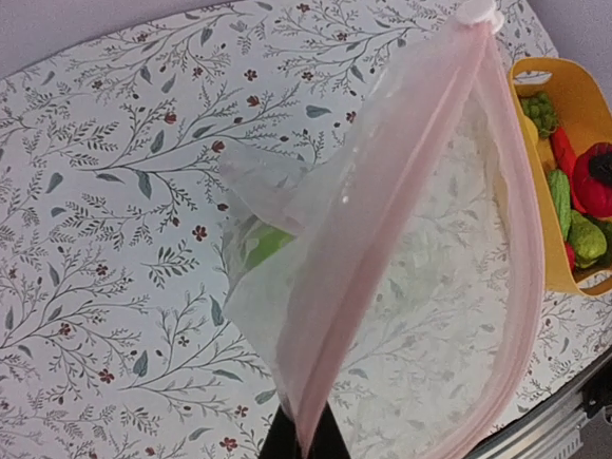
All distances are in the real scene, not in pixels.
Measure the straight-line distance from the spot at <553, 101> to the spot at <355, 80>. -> 33.1 cm
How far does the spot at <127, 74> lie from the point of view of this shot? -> 41.1 cm
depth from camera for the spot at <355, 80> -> 45.1 cm
